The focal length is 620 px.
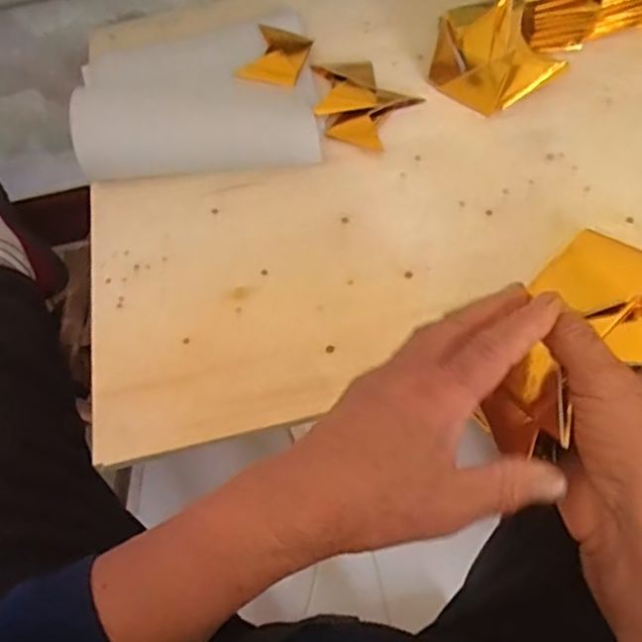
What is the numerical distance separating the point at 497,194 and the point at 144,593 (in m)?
0.501

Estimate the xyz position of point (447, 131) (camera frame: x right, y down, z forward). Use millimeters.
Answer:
(138, -208, 675)

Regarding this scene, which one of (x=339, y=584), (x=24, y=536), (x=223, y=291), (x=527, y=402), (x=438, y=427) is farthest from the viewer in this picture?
(x=339, y=584)

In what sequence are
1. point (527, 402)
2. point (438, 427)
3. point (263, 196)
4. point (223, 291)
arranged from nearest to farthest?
point (438, 427)
point (527, 402)
point (223, 291)
point (263, 196)

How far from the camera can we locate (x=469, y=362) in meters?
0.271

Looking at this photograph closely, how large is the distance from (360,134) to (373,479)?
0.506 m

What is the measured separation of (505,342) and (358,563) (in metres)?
0.646

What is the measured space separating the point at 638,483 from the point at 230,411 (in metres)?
0.339

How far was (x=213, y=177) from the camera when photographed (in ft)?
2.189

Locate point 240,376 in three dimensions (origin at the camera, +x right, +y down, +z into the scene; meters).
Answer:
(-0.070, 0.048, 0.532)

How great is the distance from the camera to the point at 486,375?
0.880 feet

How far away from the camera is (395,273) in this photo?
1.891ft

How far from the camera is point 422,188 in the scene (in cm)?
63.3

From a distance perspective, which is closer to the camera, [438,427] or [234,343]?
[438,427]

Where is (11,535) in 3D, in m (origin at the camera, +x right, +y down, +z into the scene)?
(-0.248, 0.172, 0.495)

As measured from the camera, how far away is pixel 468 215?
0.606m

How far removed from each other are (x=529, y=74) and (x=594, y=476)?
0.541 metres

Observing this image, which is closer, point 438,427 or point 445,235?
point 438,427

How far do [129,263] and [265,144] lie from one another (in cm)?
19.5

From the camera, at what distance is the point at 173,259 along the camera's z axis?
62.2 centimetres

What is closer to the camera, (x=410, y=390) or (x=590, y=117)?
(x=410, y=390)

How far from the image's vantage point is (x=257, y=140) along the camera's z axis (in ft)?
2.217

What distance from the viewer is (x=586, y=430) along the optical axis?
0.266 m
